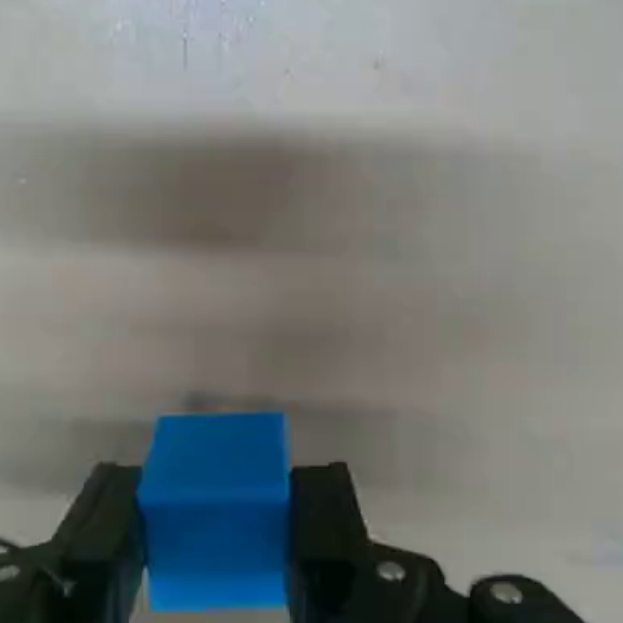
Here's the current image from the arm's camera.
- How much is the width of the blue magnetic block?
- around 3 cm
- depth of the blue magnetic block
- around 12 cm
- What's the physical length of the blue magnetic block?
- around 4 cm
